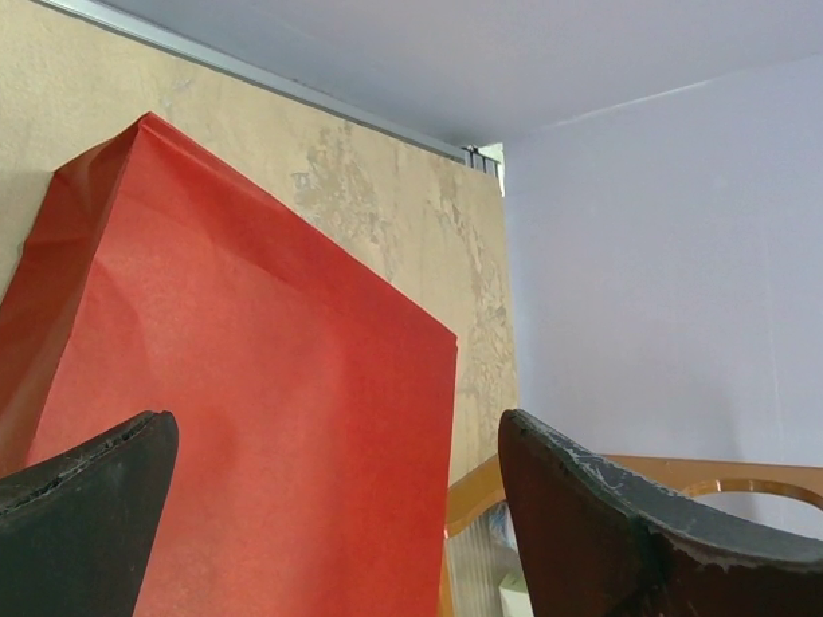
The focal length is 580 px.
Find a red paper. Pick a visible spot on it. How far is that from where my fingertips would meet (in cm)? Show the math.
Where the fingertips would meet: at (335, 421), depth ≈ 14.8 cm
Red paper: at (187, 307), depth ≈ 21.3 cm
Ahead = object depth - fingertip depth = 21.3 - 14.8 = 6.5 cm
Right of the fingertips ≈ -5.8 cm
Down from the fingertips ≈ -3.1 cm
Distance = √(ahead² + right² + down²) = √(6.5² + (-5.8)² + (-3.1)²) = 9.2 cm
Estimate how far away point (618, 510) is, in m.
0.08
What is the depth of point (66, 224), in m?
0.23
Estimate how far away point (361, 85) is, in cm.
47.8
